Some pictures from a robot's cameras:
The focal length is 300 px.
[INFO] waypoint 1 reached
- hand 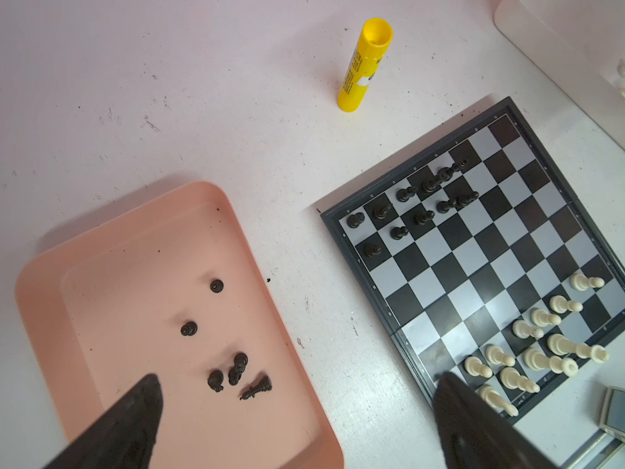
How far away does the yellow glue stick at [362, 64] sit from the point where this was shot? 25.9 cm.
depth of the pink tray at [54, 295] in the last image 26.0 cm.
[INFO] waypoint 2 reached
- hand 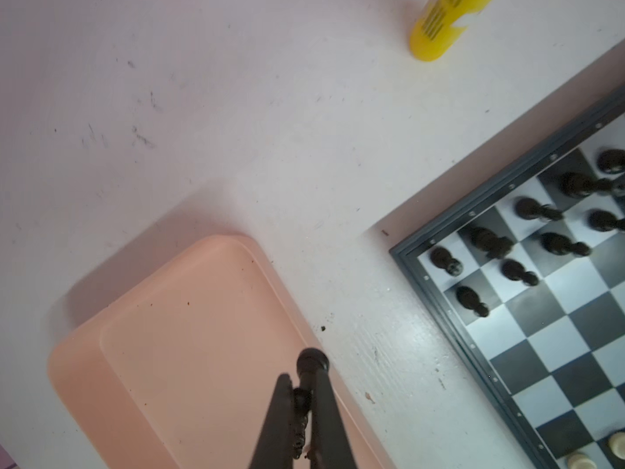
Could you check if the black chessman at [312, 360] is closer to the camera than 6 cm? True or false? False.
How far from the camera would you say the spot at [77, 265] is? 24.2 cm.
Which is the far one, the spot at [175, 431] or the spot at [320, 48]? The spot at [175, 431].
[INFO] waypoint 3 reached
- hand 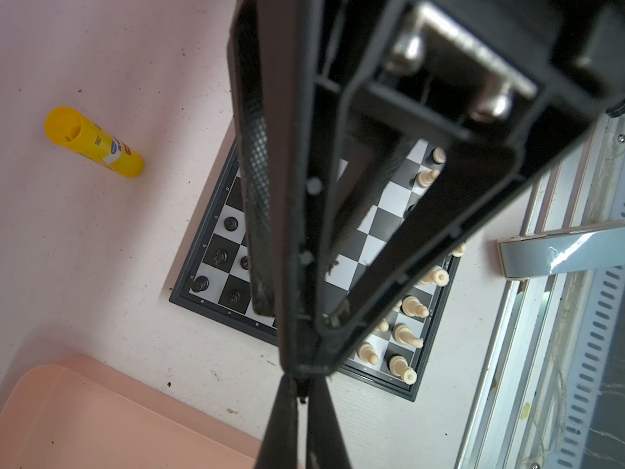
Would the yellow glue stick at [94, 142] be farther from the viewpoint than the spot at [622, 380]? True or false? False.
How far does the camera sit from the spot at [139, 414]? 27.5 cm.
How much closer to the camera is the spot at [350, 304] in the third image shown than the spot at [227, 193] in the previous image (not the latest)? 14.7 cm.
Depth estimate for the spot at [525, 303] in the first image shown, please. 30.7 cm.
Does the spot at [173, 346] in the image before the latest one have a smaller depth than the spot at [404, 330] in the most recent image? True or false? True.
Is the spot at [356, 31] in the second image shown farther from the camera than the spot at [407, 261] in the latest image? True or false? True.
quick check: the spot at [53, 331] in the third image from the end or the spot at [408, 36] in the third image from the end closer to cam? The spot at [53, 331] in the third image from the end.
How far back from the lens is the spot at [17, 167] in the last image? 26.8 cm.
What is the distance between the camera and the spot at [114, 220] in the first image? 24.7 cm.
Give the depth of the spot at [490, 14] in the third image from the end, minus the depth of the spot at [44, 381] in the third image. 12.0 cm.
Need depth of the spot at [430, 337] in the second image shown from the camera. 23.1 cm.
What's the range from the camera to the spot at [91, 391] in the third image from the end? 25.6 cm.
